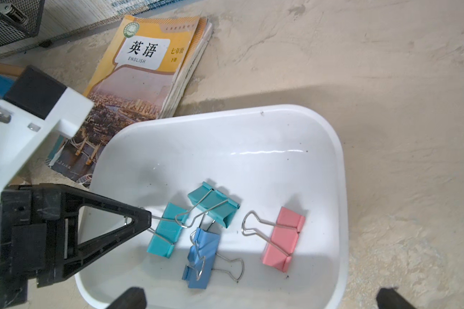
In a left-to-right scan of the image, is the blue clip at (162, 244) met after or before the midpoint?
Answer: before
From the camera's point of view, which way should the gripper move to reach the book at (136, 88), left or right?
Answer: left
Would shoving the blue clip rightward bring it closer to the middle of the picture?
Answer: yes
Is the statement 'the book is to the right of the gripper, as the camera sees it' false or true?
Answer: false
